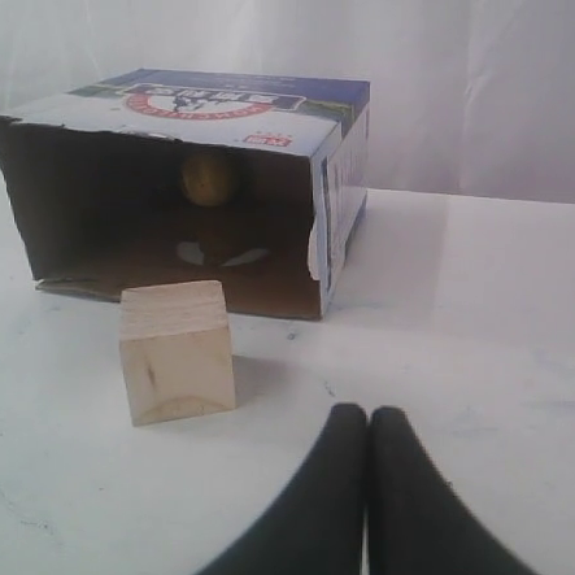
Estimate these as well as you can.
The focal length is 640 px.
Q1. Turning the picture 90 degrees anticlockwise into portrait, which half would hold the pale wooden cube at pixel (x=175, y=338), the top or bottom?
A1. Bottom.

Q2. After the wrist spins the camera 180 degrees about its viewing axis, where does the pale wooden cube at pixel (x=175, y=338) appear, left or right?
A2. Right.

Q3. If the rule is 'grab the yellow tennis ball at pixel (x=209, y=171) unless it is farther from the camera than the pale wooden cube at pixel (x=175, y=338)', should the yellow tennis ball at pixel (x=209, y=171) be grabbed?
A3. No.

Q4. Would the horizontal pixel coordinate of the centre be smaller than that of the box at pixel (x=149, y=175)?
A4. No.

